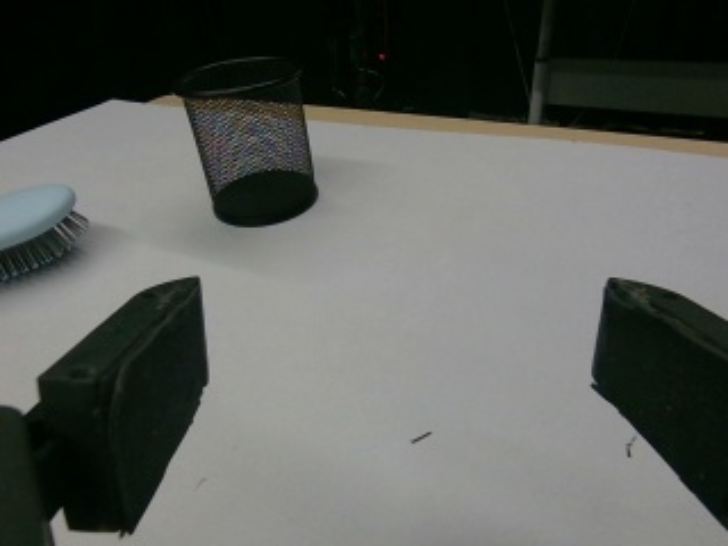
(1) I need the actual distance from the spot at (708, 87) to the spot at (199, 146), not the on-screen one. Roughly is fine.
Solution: 160cm
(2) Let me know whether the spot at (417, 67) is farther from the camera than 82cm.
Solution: yes
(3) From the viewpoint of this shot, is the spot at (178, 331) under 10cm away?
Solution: yes
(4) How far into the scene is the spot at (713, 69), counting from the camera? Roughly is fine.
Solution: 140cm
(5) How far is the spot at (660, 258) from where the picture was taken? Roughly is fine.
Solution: 29cm
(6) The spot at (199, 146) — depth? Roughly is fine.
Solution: 34cm
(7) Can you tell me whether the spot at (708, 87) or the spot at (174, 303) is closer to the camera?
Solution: the spot at (174, 303)
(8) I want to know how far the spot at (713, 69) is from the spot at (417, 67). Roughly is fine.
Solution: 93cm
